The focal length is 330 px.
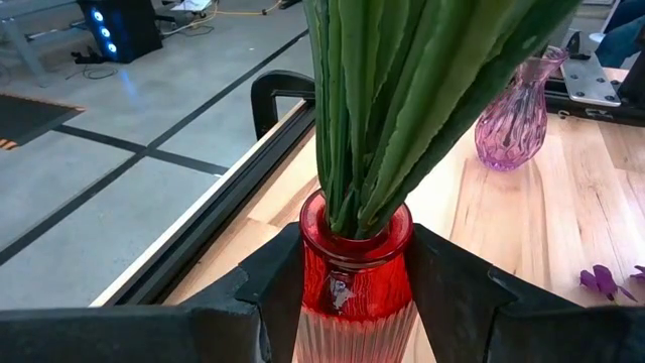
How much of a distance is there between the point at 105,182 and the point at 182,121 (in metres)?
0.596

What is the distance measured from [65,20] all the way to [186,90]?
1318 millimetres

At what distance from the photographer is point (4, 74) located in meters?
2.557

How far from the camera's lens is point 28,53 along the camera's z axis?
234.7 cm

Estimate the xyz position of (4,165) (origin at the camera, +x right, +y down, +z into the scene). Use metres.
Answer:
(-1.668, -0.098, 1.677)

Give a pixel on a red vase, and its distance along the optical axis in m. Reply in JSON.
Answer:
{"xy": [355, 264], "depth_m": 0.089}

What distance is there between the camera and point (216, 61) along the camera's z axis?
2694 mm

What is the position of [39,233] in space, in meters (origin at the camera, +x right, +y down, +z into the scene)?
(-1.170, 0.199, 1.319)

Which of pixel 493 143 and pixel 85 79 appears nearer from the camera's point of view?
pixel 493 143

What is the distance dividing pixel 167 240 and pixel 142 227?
127.8 cm

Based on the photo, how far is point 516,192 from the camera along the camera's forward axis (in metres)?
0.290

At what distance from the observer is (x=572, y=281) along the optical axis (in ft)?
0.731

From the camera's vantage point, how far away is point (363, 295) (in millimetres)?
94

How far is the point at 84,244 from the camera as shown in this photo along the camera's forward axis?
1.270 m

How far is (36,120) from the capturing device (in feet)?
6.640

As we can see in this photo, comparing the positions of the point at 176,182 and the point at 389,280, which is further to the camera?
the point at 176,182

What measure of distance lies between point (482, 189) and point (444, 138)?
0.256 meters

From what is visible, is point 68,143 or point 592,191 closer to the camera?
point 592,191

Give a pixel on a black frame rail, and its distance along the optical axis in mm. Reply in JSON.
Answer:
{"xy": [197, 235], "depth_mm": 241}
